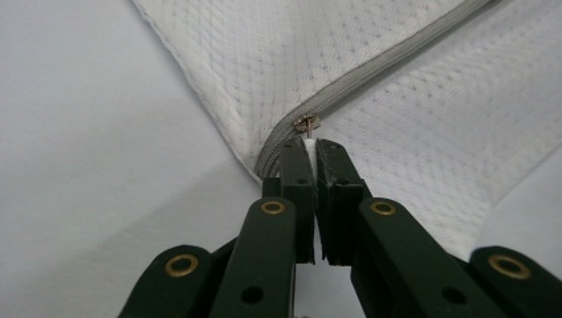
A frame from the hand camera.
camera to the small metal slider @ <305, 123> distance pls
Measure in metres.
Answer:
approximately 0.126 metres
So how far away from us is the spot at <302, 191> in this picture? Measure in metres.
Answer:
approximately 0.081 metres
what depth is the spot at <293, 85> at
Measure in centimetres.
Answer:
approximately 13.8 centimetres
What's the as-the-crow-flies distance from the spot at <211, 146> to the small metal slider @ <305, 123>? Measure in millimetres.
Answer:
approximately 43 millimetres
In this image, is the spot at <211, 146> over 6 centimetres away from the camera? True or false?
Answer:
true
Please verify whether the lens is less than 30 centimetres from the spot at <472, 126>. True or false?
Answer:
true
